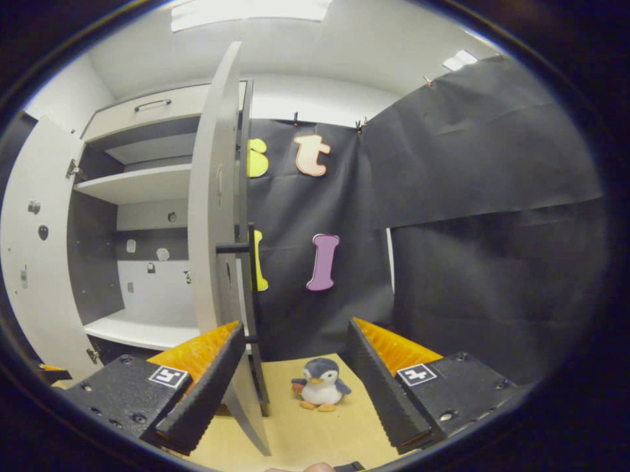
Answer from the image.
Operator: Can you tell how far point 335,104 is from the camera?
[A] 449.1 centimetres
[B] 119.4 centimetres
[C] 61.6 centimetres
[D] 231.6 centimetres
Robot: [B] 119.4 centimetres
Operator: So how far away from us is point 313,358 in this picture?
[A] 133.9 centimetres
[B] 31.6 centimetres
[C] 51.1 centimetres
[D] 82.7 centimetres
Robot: [D] 82.7 centimetres
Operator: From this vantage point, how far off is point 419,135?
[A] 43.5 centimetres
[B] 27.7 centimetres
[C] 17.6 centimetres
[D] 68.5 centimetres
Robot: [D] 68.5 centimetres
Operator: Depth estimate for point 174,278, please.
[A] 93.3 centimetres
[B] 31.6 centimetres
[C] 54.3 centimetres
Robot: [C] 54.3 centimetres
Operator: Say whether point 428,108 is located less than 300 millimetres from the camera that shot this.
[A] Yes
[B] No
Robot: [B] No
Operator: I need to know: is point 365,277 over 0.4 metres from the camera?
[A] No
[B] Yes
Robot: [B] Yes
